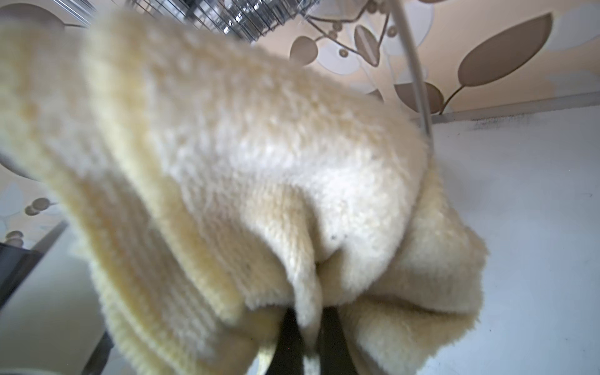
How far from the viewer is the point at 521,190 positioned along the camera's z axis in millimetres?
281

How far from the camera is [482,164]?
32.1 centimetres

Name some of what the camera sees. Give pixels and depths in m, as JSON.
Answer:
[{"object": "pale yellow cloth", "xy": [259, 162], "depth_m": 0.053}]

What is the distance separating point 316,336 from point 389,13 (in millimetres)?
371

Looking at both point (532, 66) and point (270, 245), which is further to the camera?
point (532, 66)

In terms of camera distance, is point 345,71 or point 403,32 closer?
point 403,32

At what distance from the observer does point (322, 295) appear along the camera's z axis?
0.080 metres

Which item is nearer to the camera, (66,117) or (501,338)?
(66,117)

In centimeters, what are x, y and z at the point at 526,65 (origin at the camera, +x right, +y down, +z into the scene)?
(32.2, -15.9, 30.1)

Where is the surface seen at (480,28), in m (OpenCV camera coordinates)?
(0.238, -0.195, 0.282)

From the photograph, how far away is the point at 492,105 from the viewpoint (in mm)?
360

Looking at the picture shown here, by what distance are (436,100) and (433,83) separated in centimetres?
3.7

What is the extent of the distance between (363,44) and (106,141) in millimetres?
383

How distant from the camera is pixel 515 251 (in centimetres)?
26.2

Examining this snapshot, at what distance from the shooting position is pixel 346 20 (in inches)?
12.47

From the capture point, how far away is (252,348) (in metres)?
0.081

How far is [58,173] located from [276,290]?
0.064m

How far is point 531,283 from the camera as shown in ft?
0.799
